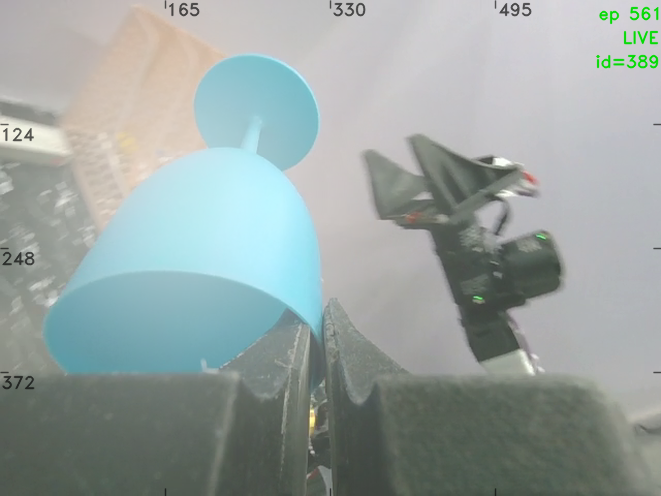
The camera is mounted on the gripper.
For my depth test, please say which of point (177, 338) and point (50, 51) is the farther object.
Point (50, 51).
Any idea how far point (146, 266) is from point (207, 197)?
32 millimeters.
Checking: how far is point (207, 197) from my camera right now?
123 millimeters.
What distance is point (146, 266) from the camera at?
100 millimeters.
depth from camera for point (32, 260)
551 millimeters.
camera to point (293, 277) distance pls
118 millimeters.
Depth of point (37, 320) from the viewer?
513 millimeters.
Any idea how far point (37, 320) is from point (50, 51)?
465 millimeters.
